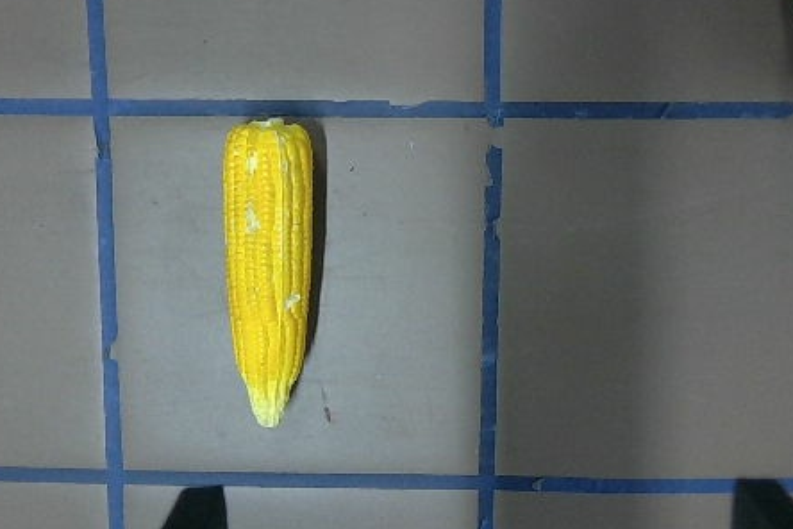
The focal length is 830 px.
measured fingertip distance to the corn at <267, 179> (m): 0.318
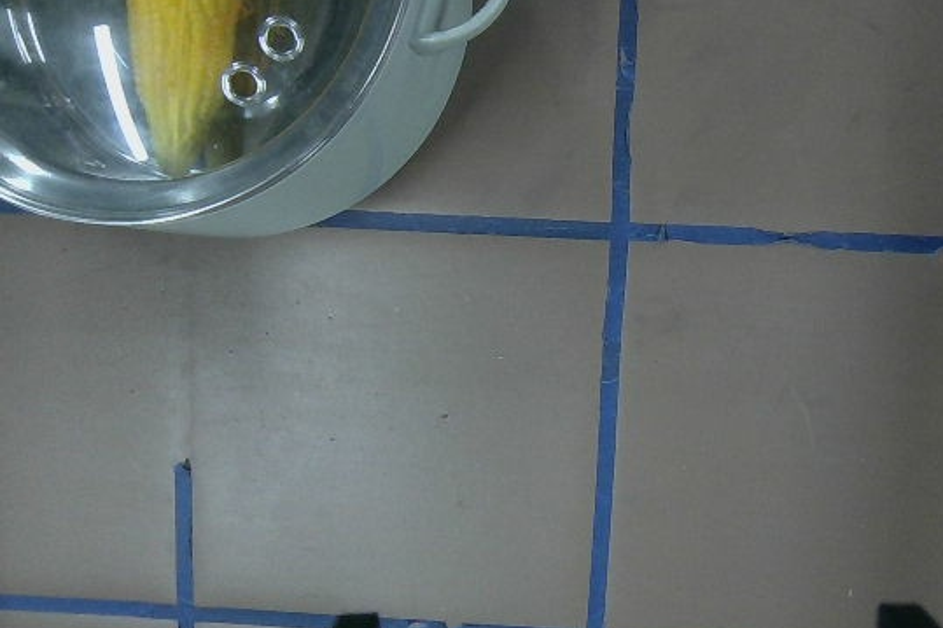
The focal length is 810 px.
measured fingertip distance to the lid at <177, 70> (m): 0.319
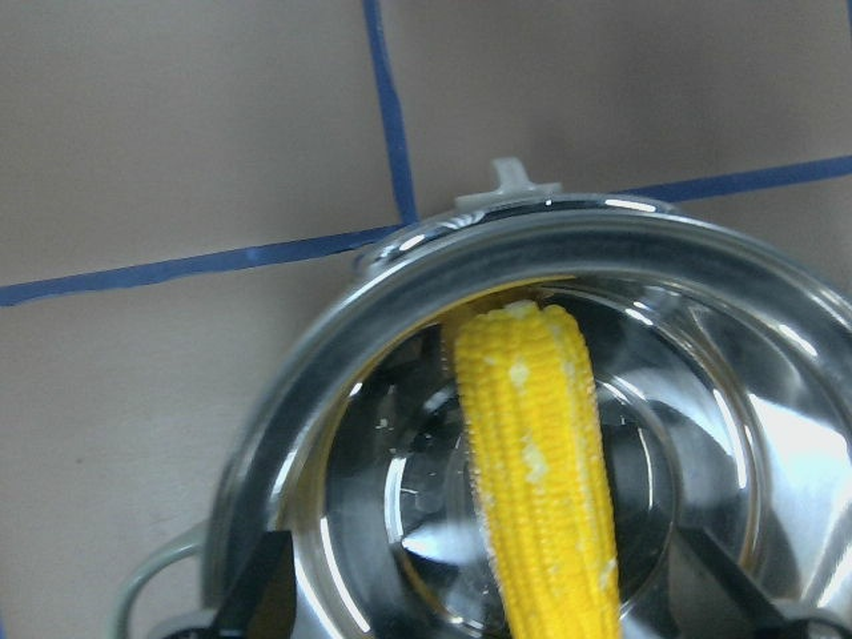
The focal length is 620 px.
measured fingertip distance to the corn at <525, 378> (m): 0.073
